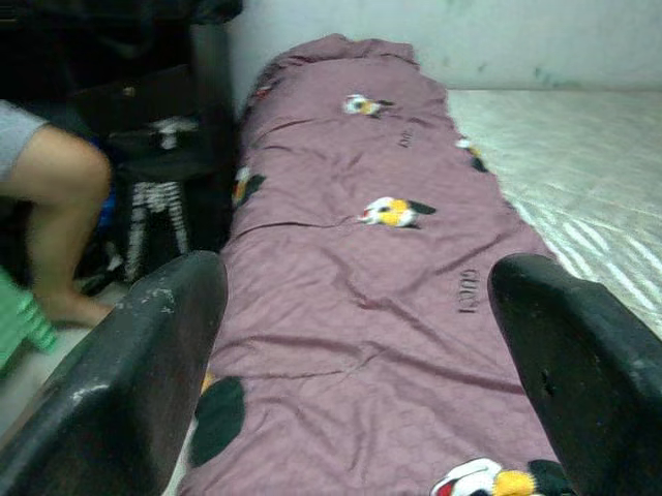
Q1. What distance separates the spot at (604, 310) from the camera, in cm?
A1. Roughly 6.6 cm from the viewpoint.

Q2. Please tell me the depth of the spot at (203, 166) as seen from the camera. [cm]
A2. Its depth is about 103.9 cm.

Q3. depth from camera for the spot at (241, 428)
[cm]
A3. I'd say 41.9 cm.

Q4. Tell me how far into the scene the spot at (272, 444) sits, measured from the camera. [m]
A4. Depth: 0.400 m.

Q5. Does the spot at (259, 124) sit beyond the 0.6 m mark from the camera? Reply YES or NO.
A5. YES.

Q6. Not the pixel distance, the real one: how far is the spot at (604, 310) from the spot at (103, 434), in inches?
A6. Looks like 3.0 in.

